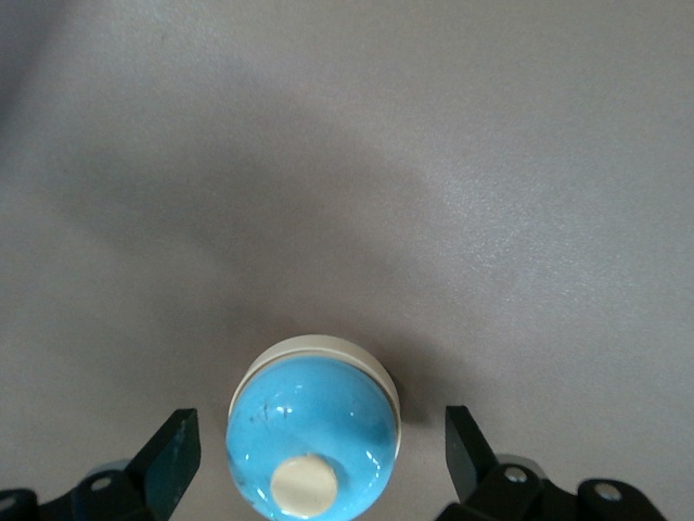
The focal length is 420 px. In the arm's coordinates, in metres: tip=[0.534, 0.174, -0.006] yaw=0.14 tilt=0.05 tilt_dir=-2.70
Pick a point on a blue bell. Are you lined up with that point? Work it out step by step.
Blue bell: at (312, 440)
Spot straight below the gripper: (321, 415)
Error right in the image ≈ 0.002 m
Error up in the image ≈ 0.012 m (as if seen from straight overhead; perspective puts the point's pixel below the landing spot)
Image right, in the arm's axes = (cos(yaw), sin(yaw)) = (cos(0.14), sin(0.14)) = (0.990, 0.140)
Image up, in the arm's axes = (-sin(yaw), cos(yaw)) = (-0.140, 0.990)
Move = error right × image right + error up × image up = 0.002 × (0.990, 0.140) + 0.012 × (-0.140, 0.990) = (0.000, 0.012) m
Goal = tip + move = (0.534, 0.174) + (0.000, 0.012) = (0.534, 0.186) m
Length of the move = √(0.000² + 0.012²) = 0.012 m
Lined up (within 0.02 m)? 0.012 < 0.02, so yes
